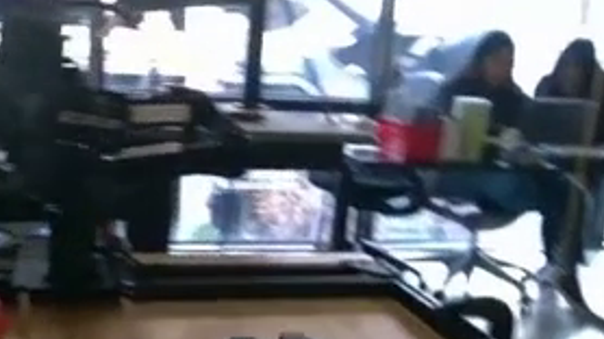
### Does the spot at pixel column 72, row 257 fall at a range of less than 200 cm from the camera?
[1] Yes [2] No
[1] Yes

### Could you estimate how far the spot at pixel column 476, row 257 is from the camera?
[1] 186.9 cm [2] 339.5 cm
[2] 339.5 cm

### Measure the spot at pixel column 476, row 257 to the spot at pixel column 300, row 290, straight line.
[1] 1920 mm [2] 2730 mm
[2] 2730 mm

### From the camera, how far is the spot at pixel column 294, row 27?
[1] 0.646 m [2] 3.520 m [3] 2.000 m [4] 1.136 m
[2] 3.520 m

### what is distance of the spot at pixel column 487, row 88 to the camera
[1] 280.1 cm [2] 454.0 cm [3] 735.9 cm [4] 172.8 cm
[1] 280.1 cm

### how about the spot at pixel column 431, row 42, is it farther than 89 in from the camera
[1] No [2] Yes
[2] Yes

